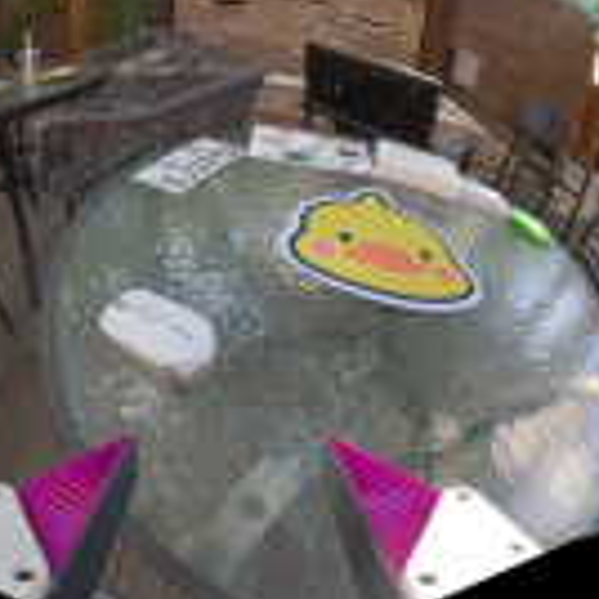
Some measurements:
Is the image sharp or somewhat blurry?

The image is somewhat blurry, with little fine detail.

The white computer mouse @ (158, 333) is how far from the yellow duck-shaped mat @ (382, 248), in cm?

Somewhere around 28.1 cm.

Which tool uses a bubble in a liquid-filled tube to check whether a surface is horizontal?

A spirit level

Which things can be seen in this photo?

A glass-topped table holds a yellow duck-face mat, a rounded white object, a green-tipped item and some papers, with chairs, another table and a gripper also in view.

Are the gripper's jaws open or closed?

The gripper is open, with a wide gap between its two jaws.

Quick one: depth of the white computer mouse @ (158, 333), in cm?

Roughly 28.0 cm.

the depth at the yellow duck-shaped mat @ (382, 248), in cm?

That's 45.3 cm.

